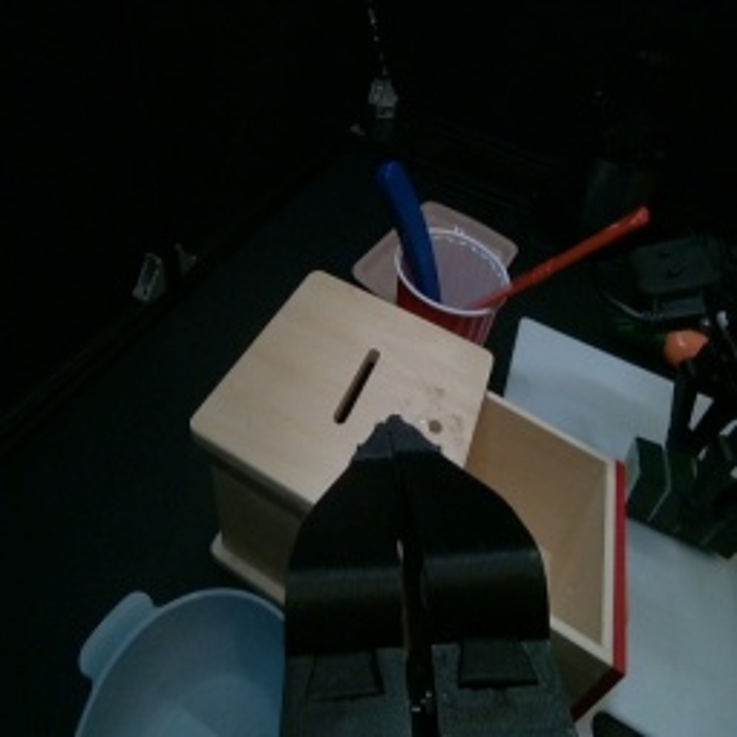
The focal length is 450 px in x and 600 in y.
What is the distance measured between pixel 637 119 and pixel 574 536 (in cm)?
48.9

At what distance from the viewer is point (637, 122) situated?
0.58 metres

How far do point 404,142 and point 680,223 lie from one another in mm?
457

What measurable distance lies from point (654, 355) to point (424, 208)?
1.053 ft

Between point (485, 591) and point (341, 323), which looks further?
point (341, 323)

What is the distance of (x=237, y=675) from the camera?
257mm

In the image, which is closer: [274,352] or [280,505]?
[280,505]

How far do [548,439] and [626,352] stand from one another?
273mm

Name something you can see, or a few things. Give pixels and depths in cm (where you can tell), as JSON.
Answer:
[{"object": "wooden box", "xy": [346, 390], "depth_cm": 27.0}, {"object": "blue knife", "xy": [410, 220], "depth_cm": 35.6}, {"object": "red knife", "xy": [574, 254]}]

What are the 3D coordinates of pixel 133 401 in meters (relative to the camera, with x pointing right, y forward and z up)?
(-0.198, 0.372, -0.016)

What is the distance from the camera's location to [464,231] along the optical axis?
0.61 m

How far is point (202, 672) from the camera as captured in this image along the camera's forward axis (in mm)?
253

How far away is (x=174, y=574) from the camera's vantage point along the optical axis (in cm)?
29.4

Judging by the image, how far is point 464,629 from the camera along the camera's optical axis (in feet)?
0.21

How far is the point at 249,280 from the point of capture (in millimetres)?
489

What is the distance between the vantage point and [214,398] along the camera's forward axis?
0.826 feet

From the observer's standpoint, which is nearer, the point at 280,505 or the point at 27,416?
the point at 280,505

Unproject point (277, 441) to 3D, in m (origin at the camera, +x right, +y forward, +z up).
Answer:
(-0.049, 0.241, -0.027)
